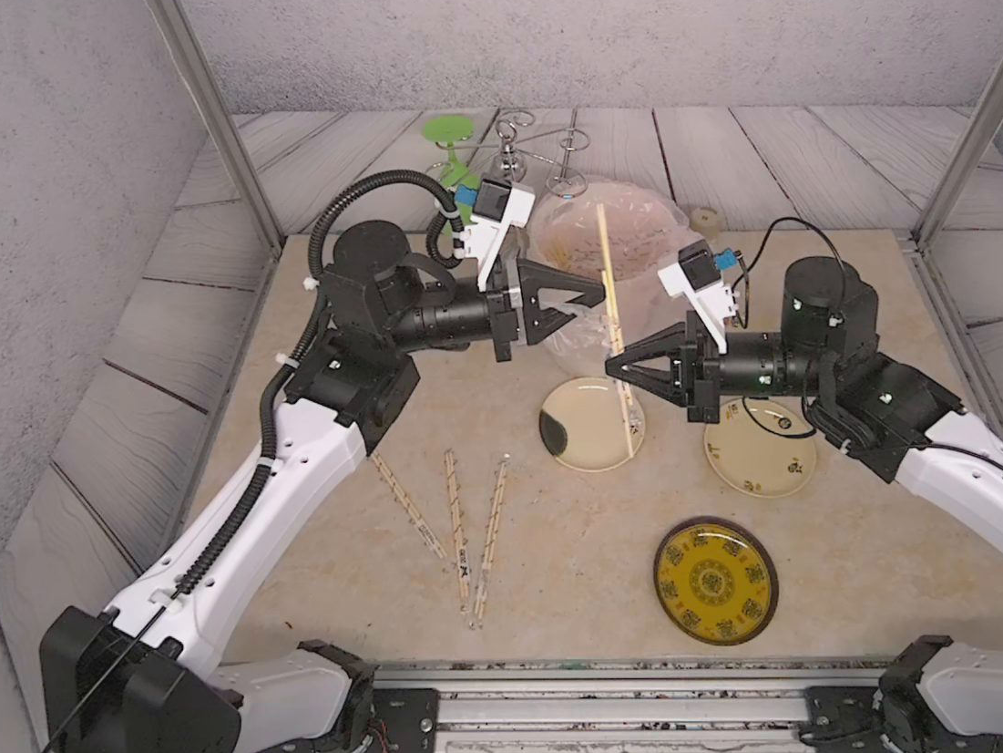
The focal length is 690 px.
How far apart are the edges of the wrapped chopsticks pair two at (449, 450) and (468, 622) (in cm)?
22.2
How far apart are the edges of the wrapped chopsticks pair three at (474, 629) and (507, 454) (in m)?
0.222
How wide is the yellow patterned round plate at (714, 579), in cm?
14.8
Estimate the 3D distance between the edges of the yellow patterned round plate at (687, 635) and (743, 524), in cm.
15.4
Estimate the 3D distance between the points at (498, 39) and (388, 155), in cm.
28.4
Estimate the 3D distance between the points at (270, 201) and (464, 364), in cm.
47.3
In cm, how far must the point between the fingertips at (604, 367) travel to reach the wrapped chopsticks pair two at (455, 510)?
39.5
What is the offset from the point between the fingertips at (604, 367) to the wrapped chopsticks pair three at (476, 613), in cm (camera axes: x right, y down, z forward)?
-14.1, 31.5, 18.8
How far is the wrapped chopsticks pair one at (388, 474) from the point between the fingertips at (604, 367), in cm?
45.0
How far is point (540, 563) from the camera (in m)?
0.865
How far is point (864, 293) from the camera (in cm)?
52.4
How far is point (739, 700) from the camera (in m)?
0.776
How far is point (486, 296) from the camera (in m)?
0.544
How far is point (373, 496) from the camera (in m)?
0.924
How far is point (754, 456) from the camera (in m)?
0.944
